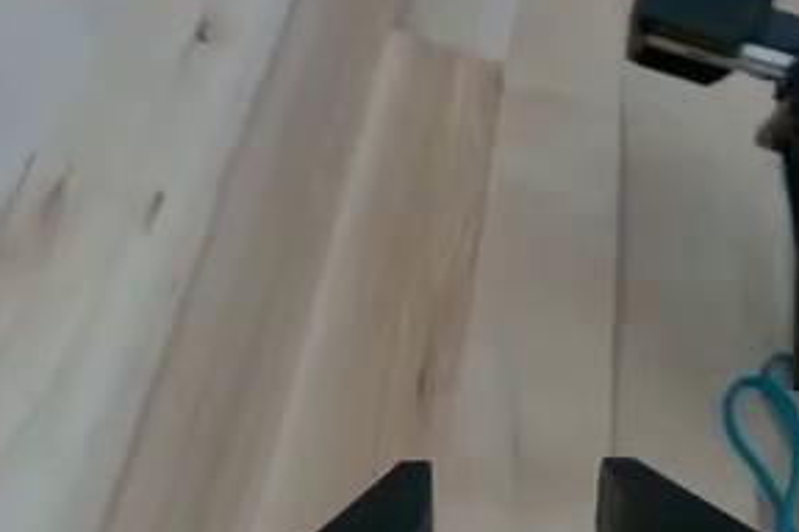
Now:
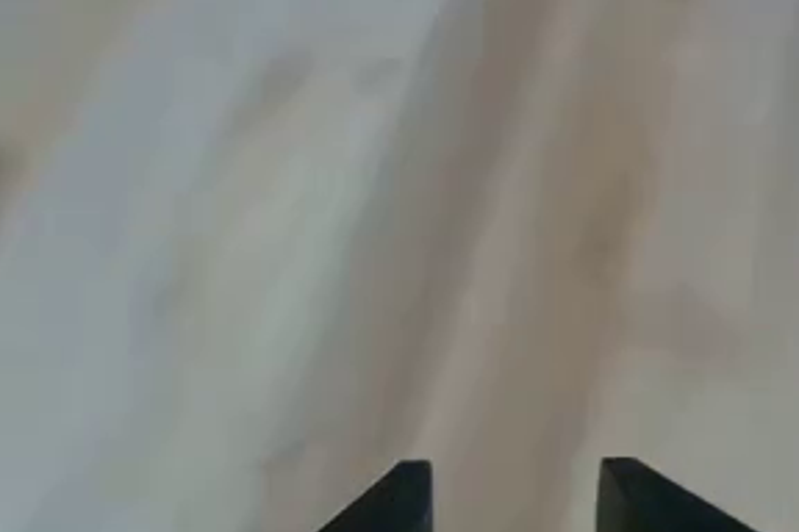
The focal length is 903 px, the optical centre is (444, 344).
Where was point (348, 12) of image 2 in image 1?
[120, 137]
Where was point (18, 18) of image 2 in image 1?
out of view
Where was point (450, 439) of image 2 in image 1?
out of view
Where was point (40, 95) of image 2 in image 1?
out of view
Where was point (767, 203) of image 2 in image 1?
[607, 313]
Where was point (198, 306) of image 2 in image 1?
out of view
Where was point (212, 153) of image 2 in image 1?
out of view
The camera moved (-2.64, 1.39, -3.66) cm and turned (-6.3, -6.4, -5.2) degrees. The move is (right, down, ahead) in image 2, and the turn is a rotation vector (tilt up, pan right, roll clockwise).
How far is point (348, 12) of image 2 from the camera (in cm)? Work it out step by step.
Same point in image 1: (120, 137)
Lens distortion: small
With the camera's turn undone = (120, 137) rotated by (6.3, 6.4, 5.2) degrees = (245, 14)
Disparity in x = 245 − 348 = -103 px
Pixels from centre = 245 − 444 = -199 px
Depth = (focal length × move right − pixels from centre × move ahead) / disparity = (903 × (-2.64) − (-199) × (-3.66)) / (-103) = (-2383.92 − 728.34) / (-103) = -3112.26 / (-103) = 30.2 cm
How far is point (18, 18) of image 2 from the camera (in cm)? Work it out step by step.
Same point in image 1: out of view, so can't triangulate
Depth by eye ≈ 27.3 cm
